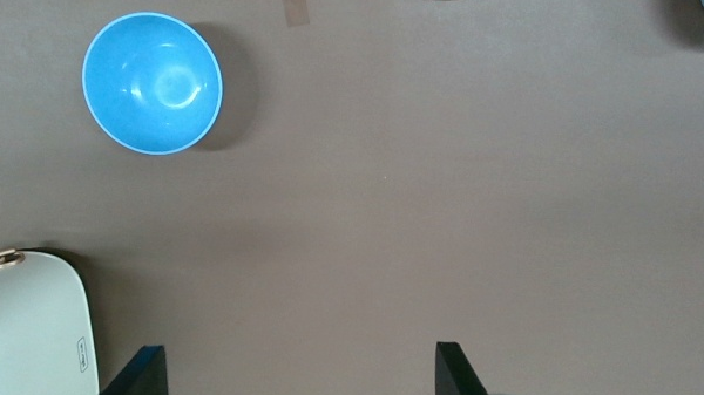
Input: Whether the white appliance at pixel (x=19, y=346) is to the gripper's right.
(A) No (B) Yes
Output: (A)
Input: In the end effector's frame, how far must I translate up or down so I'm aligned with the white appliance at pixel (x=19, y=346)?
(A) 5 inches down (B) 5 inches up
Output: (A)
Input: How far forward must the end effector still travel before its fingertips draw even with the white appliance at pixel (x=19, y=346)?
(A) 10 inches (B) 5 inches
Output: (A)
